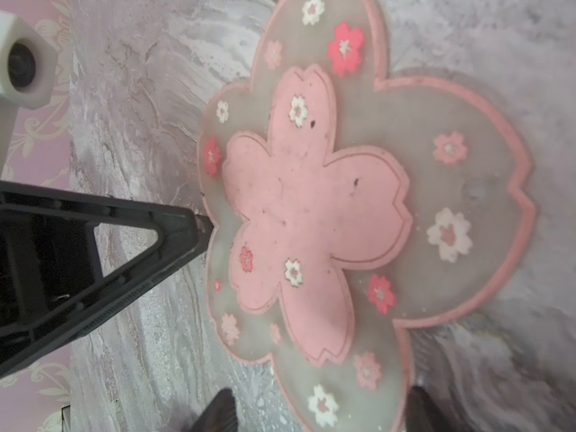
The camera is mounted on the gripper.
(1) Distance from the jaw tips to the pink flower coaster seen at [363, 176] along the approach axis?
Solution: Approximately 3.9 centimeters.
(2) In tool terms, how much left/right and up/down until the tool tip points at the pink flower coaster seen at [363, 176]?
Solution: Just 1.6 centimeters right and 5.0 centimeters up.
